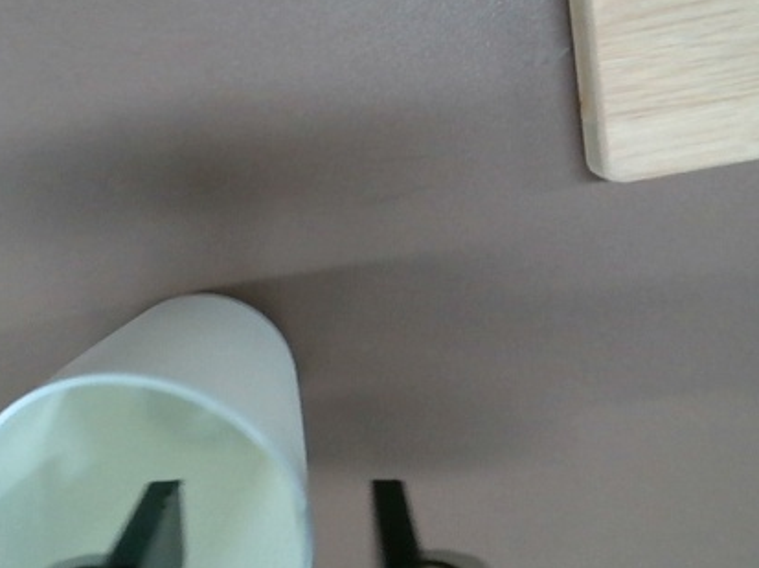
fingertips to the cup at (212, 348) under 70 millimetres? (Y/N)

Y

